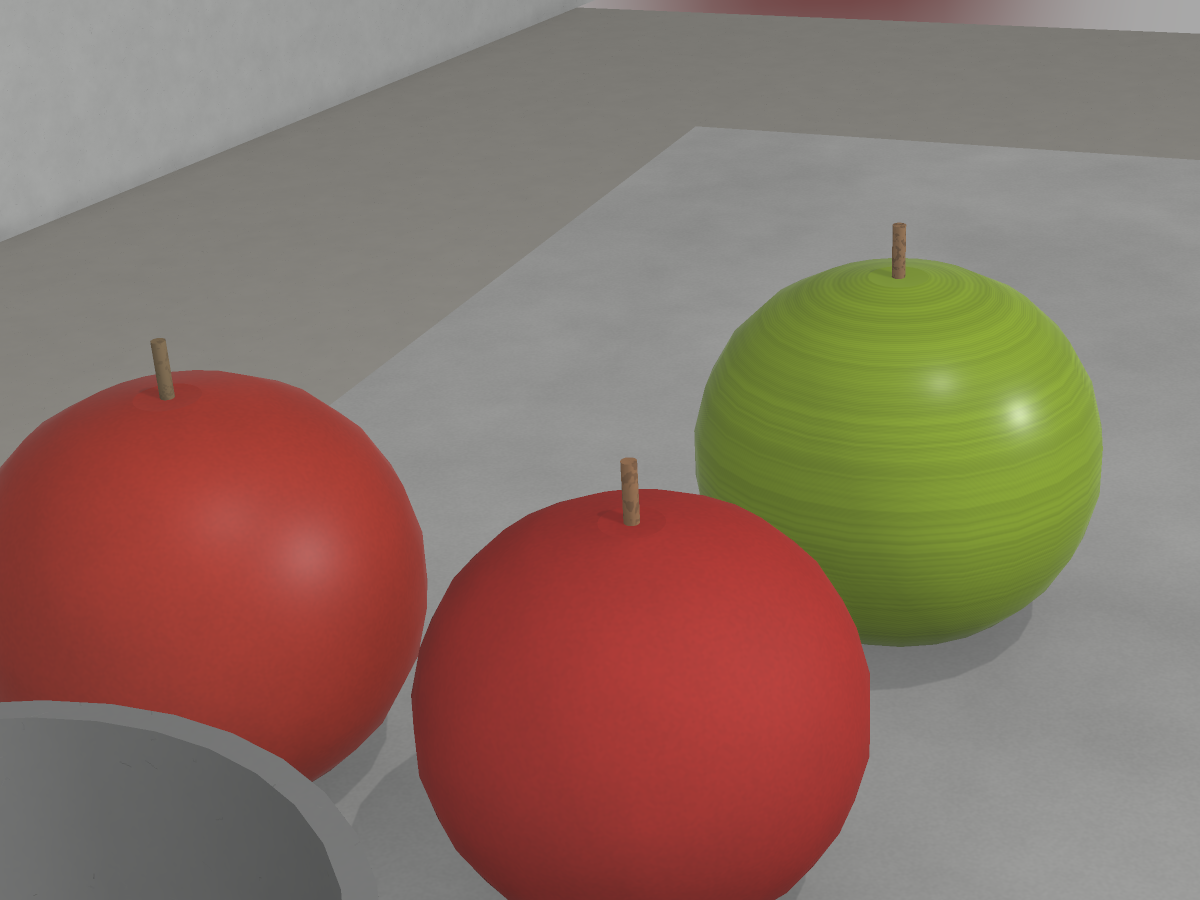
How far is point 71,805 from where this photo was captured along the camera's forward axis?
183 mm

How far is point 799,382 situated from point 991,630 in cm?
7.3

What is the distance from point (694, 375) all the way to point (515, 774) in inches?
9.56

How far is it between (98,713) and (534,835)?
96 mm

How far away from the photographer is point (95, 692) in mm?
289

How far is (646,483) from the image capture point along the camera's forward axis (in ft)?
1.430

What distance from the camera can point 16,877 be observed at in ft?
0.609

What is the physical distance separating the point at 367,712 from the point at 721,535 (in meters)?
0.074

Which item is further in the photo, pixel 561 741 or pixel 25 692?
pixel 25 692

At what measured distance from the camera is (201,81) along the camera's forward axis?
381.1 centimetres

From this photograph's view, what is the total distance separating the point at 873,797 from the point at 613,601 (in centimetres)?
8.4

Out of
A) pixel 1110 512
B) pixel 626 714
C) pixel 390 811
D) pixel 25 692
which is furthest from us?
pixel 1110 512

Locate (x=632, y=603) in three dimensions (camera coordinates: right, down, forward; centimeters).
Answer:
(0.5, 2.2, 26.2)

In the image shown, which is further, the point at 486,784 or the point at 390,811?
the point at 390,811

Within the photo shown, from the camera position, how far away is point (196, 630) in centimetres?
28.7

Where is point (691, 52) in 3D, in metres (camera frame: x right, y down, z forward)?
(0.220, -0.958, 4.470)

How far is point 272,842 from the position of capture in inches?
6.69

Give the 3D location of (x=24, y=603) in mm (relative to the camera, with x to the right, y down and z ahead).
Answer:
(-90, 24, 291)

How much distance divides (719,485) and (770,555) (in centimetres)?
7.2

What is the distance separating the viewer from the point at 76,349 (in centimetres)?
292.6

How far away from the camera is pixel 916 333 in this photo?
0.331 m

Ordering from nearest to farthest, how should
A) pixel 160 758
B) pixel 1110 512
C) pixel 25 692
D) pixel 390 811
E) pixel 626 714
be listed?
1. pixel 160 758
2. pixel 626 714
3. pixel 25 692
4. pixel 390 811
5. pixel 1110 512
